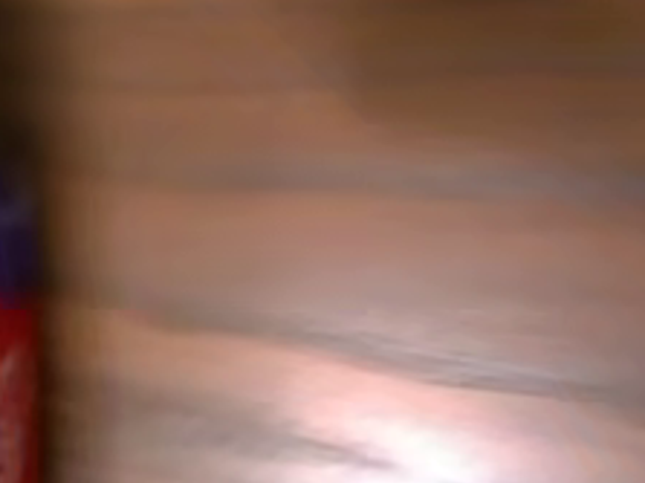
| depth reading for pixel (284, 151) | 15 centimeters. |
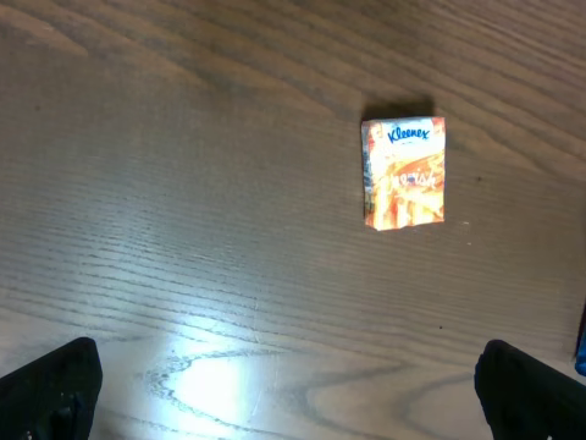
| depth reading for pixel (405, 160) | 27 centimeters. |
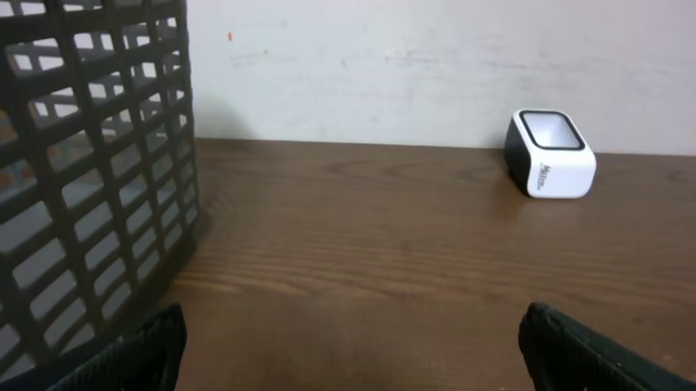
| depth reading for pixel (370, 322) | 30 centimeters. |
